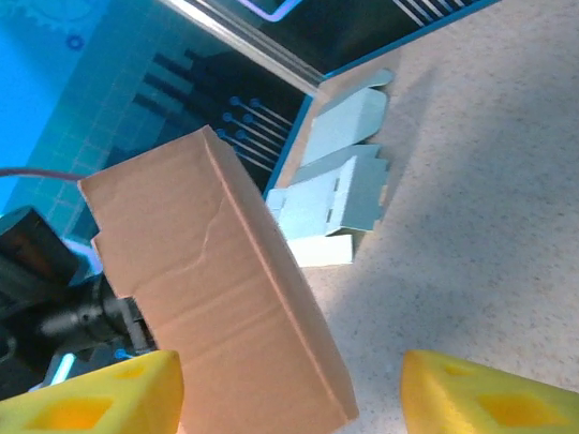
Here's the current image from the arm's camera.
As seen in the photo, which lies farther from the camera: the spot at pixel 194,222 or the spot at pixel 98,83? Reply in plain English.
Given the spot at pixel 194,222 and the spot at pixel 98,83, the farther one from the lens is the spot at pixel 98,83.
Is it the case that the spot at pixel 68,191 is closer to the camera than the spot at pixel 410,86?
No.
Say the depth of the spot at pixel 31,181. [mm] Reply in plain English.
Measured from the camera, the spot at pixel 31,181 is 703 millimetres away.
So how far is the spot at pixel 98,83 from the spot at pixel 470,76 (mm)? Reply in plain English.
A string stretched from the spot at pixel 98,83 to the spot at pixel 470,76 would measure 611 millimetres.
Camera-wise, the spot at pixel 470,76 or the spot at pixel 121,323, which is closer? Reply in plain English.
Comparing how far the spot at pixel 470,76 and the spot at pixel 121,323 are from the camera, the nearer is the spot at pixel 121,323.
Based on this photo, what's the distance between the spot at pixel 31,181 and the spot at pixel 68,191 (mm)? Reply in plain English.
Measured in 3D, the distance from the spot at pixel 31,181 to the spot at pixel 68,191 is 58 millimetres.
